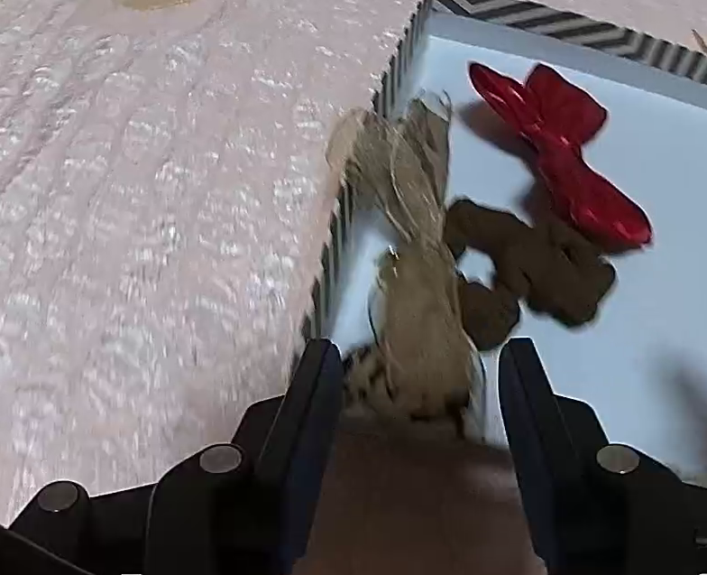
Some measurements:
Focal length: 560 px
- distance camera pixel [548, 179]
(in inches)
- 8.0 in
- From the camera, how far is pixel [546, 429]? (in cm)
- 8.4 cm
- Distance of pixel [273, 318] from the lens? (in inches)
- 8.1 in
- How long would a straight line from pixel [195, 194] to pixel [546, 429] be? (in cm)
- 18.9 cm
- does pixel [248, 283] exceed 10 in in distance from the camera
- No
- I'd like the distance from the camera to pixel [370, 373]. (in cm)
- 16.4 cm
